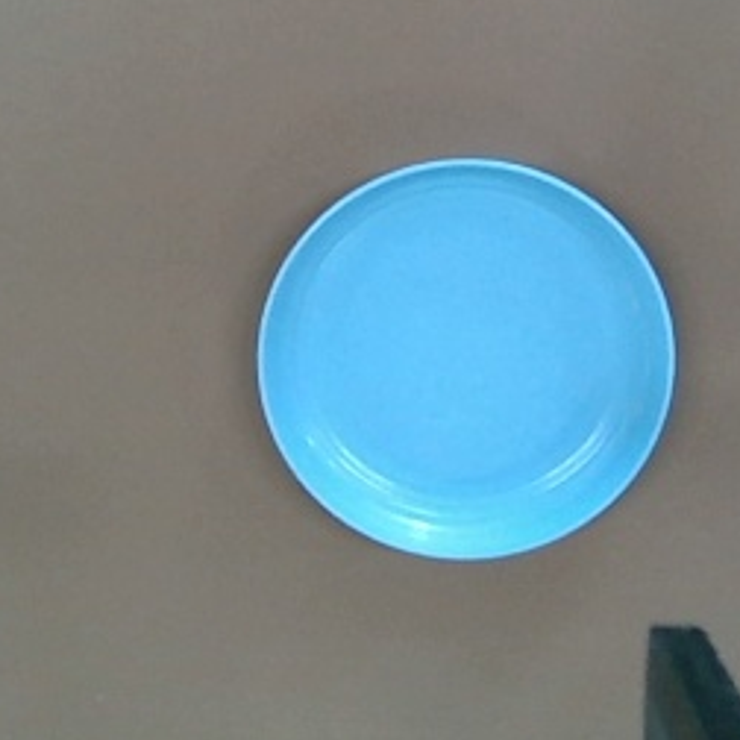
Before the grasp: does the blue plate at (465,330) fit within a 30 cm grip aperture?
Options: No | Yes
Yes

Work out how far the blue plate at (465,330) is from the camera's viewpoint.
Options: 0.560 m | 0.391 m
0.560 m

